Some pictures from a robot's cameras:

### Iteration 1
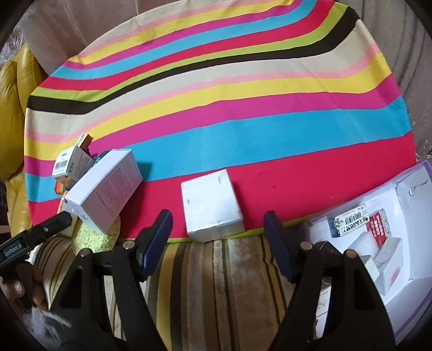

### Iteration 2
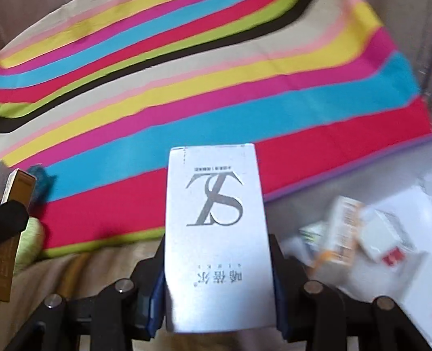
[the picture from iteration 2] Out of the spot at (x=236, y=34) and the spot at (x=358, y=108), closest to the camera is the spot at (x=358, y=108).
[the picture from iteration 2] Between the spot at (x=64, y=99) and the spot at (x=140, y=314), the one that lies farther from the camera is the spot at (x=64, y=99).
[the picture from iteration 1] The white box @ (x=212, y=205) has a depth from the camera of 128 millimetres.
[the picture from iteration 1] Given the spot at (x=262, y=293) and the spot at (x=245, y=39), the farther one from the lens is the spot at (x=245, y=39).
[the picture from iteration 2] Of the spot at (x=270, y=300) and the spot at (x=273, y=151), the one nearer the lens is the spot at (x=270, y=300).
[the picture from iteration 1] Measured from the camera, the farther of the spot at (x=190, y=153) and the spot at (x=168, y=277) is the spot at (x=190, y=153).
